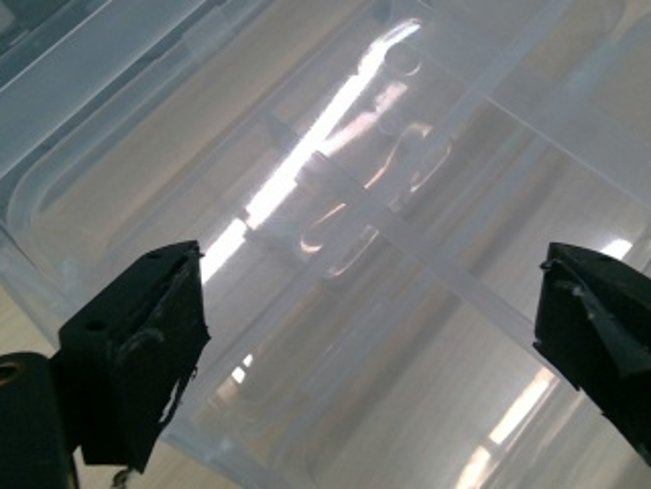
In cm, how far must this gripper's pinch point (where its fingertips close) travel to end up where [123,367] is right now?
6.3

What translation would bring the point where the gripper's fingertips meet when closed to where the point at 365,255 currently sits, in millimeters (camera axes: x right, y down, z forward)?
(15, 0, 183)

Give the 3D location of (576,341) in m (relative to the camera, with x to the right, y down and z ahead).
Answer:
(0.049, 0.019, 0.085)

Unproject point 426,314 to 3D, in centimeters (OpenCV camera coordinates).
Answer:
(6.5, 4.5, 28.3)

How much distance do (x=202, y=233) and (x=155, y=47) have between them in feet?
0.477

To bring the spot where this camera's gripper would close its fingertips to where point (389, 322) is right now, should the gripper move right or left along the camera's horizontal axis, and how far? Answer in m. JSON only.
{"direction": "right", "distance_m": 0.030}

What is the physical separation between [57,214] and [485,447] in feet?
1.060

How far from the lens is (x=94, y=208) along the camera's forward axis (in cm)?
31.6

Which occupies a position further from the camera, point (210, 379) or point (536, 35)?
point (536, 35)

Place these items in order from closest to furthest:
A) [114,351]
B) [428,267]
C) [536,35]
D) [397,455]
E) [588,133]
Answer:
[114,351] → [397,455] → [428,267] → [588,133] → [536,35]

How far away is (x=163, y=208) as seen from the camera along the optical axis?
1.028 feet

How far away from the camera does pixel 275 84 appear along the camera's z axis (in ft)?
1.113

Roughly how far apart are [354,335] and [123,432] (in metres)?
0.220

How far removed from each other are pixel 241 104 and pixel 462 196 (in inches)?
6.99

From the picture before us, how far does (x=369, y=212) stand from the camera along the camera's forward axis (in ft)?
1.001

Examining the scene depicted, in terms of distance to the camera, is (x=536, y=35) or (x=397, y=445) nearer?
(x=397, y=445)

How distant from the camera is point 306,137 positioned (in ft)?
1.065

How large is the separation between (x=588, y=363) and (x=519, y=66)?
0.315 meters

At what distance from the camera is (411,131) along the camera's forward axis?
0.323 metres

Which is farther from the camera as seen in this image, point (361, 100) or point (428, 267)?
point (361, 100)

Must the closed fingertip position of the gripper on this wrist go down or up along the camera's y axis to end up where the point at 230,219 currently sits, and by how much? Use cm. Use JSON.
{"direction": "up", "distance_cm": 2.5}

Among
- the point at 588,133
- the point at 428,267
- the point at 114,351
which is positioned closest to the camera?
the point at 114,351

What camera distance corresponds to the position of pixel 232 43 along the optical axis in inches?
13.90

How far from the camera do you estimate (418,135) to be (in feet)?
1.054

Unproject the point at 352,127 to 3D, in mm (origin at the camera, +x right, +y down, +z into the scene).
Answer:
(20, -86, 325)

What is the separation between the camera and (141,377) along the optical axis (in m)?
0.073

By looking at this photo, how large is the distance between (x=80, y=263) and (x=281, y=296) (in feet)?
0.465
